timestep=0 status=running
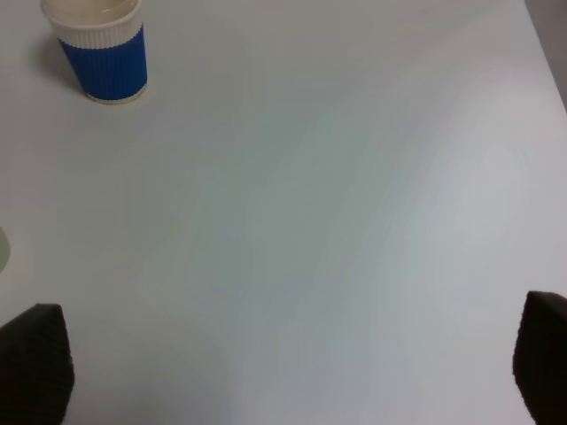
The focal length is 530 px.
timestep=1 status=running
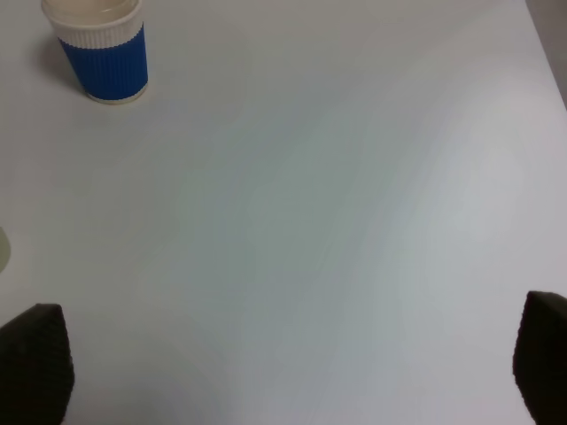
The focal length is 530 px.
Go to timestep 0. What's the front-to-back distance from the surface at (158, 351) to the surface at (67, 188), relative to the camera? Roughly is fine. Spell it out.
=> eight centimetres
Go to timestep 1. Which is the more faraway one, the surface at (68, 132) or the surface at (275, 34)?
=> the surface at (275, 34)
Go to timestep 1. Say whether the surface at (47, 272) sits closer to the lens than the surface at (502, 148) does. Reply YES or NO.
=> YES
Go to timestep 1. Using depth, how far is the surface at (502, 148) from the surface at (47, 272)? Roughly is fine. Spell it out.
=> thirty-nine centimetres
